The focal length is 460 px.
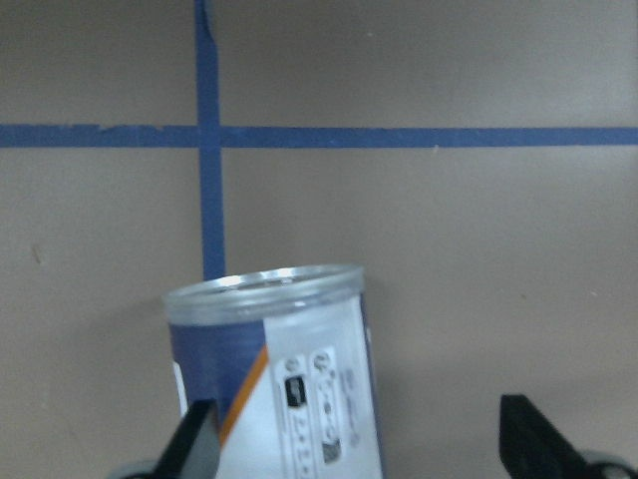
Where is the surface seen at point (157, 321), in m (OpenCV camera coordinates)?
(-0.072, 0.036, 0.205)

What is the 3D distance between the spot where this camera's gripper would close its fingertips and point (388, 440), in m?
0.081

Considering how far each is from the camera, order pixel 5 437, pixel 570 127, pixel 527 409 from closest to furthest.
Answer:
pixel 527 409 < pixel 5 437 < pixel 570 127

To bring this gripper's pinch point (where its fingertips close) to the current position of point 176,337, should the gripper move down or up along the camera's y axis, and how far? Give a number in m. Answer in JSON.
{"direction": "up", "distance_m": 0.024}

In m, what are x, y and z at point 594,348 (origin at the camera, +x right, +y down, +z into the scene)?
(0.150, 0.059, 0.251)

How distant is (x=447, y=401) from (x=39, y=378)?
18.8 centimetres

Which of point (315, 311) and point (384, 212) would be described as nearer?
point (315, 311)

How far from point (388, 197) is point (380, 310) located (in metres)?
0.056

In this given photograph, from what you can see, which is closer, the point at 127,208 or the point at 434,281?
the point at 127,208

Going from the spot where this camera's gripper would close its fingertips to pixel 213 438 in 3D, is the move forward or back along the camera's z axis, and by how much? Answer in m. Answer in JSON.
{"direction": "back", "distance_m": 0.020}

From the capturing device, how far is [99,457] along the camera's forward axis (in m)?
0.200

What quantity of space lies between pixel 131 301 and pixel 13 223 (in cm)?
5.8

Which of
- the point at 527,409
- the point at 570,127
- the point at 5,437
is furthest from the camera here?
the point at 570,127

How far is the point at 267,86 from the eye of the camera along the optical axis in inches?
8.43

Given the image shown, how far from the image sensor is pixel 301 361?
14.6 cm

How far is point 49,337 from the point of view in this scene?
0.196 metres

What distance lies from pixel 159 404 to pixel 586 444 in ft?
0.736

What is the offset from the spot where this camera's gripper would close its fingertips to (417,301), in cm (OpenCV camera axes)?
(3.6, -2.8, 7.0)

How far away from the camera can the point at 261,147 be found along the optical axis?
214 millimetres

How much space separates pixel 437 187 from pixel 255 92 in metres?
0.099

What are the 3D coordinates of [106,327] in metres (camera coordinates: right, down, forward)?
(-0.093, 0.038, 0.201)

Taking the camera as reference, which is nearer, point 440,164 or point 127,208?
point 127,208

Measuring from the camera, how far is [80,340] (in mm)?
198

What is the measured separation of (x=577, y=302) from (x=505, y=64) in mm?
132

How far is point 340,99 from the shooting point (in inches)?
8.72

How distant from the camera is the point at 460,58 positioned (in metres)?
0.234

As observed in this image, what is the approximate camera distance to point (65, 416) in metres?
0.197
